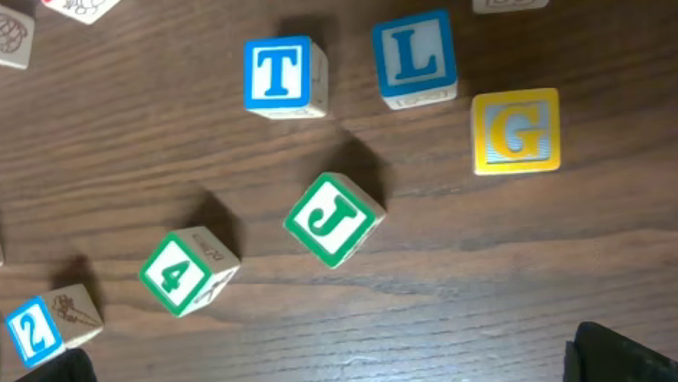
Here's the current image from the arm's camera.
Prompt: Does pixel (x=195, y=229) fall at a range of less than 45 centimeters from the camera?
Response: Yes.

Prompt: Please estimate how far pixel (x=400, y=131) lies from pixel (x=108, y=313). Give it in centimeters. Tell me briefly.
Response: Going straight from pixel (x=400, y=131) to pixel (x=108, y=313) covers 19.1 centimeters.

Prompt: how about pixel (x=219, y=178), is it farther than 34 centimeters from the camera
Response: No.

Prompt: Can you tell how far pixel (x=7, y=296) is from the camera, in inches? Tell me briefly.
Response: Pixel (x=7, y=296) is at a depth of 10.8 inches.

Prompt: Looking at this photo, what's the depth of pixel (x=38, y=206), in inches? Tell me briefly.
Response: The camera sees pixel (x=38, y=206) at a depth of 10.6 inches.

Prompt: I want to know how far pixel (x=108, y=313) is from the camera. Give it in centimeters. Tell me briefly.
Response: The distance from the camera to pixel (x=108, y=313) is 25.7 centimeters.

